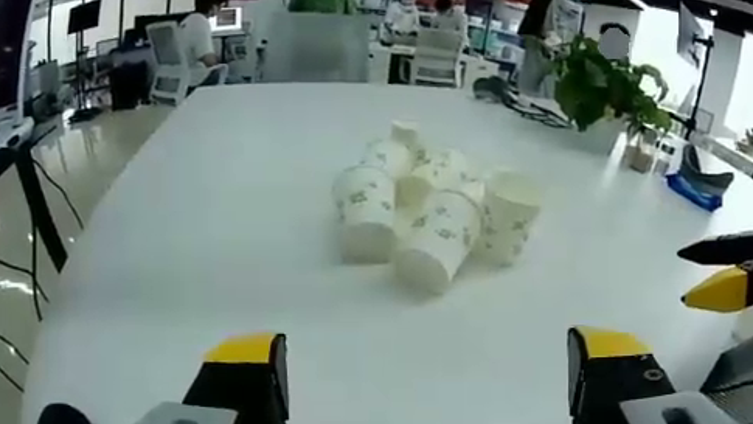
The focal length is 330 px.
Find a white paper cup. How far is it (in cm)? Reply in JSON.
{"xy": [437, 246], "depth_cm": 27.4}
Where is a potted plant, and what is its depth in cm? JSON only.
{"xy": [601, 97], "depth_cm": 71.4}
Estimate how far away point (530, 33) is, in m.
1.592
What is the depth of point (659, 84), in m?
0.650
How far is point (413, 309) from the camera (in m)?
0.270
